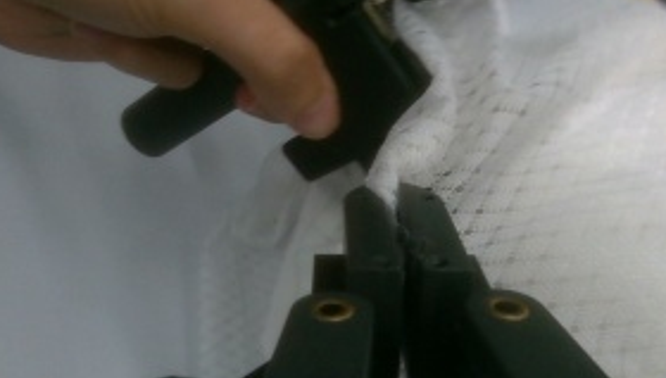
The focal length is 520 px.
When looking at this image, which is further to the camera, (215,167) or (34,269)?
(215,167)

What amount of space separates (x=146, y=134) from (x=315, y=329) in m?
0.156

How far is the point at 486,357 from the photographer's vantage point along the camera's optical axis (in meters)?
0.063

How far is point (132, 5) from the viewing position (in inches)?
5.16

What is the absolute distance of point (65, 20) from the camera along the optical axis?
14.7cm

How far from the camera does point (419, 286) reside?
78 millimetres

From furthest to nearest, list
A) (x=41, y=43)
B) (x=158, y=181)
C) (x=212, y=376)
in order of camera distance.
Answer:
(x=158, y=181) → (x=212, y=376) → (x=41, y=43)

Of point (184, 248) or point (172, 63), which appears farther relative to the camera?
point (184, 248)

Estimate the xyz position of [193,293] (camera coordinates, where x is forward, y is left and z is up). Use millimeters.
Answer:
(235, 63, -47)

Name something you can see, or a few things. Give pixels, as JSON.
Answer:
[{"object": "mesh bag", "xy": [607, 177]}]

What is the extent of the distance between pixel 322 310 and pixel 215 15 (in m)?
0.090

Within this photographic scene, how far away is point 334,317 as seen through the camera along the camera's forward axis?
7.2cm

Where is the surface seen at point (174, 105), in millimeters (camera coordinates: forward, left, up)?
(192, 58, 31)

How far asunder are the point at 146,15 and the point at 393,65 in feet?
0.232

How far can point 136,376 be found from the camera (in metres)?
0.214

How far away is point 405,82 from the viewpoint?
15.8cm

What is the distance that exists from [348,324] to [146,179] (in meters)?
0.213

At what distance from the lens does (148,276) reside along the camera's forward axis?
0.234 meters
